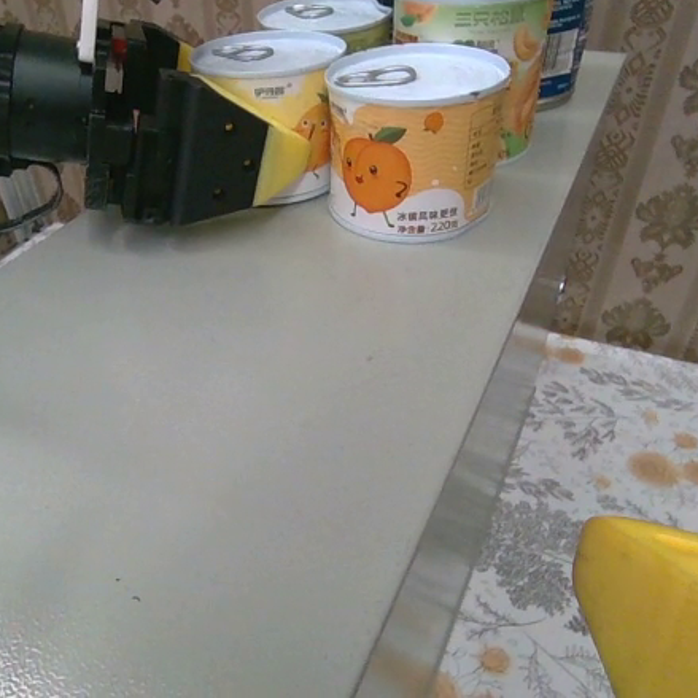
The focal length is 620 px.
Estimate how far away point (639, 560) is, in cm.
7.9
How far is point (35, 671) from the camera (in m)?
0.138
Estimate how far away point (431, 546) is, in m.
0.176
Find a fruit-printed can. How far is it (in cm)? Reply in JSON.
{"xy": [415, 105], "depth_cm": 22.9}
